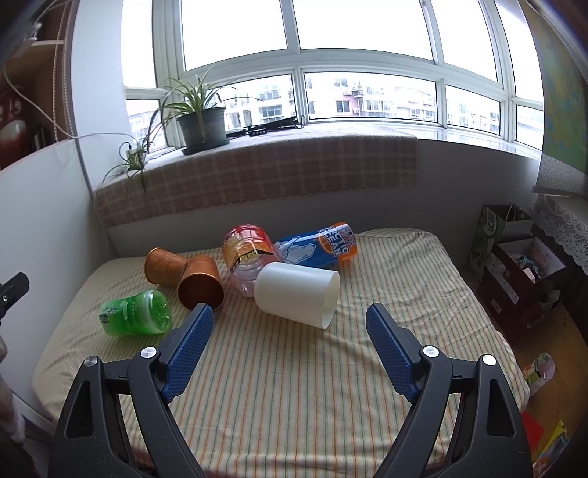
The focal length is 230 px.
distance from the surface at (223,221) to the surface at (423,335)?
Estimated: 49.1cm.
Depth of the surface at (341,138) from the viewer?
It's about 44.7cm away.
Need depth of the surface at (223,221) from the camera.
About 54.8cm from the camera.
I'd like the distance from the camera to the surface at (241,402).
Approximately 19.8cm.
